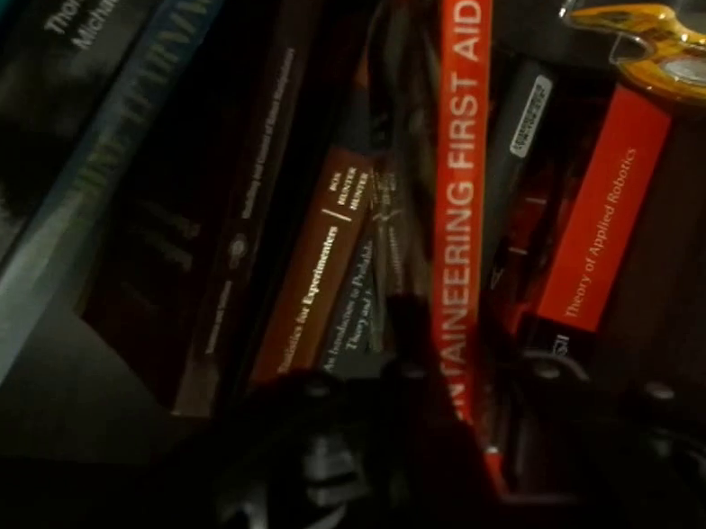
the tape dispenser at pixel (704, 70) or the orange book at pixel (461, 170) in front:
the orange book
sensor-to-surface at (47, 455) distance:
0.450 meters
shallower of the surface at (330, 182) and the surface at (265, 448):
the surface at (265, 448)
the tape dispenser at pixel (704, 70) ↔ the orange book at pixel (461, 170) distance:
0.176 meters
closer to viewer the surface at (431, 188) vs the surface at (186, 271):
the surface at (431, 188)
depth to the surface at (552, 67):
0.359 meters
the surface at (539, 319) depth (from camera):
0.355 meters
